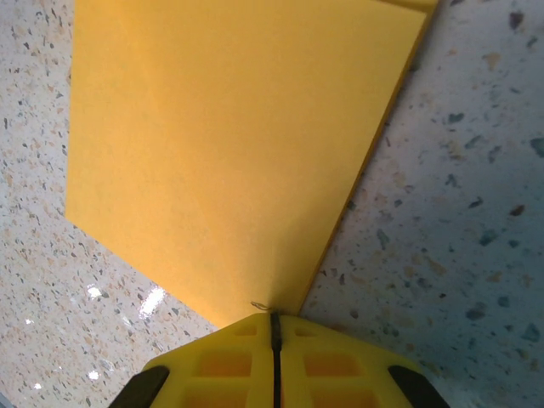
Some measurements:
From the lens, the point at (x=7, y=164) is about 13.6 cm away.
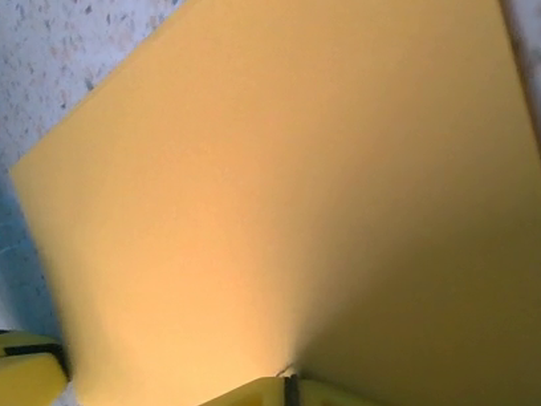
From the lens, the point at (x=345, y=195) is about 7.2 cm away.
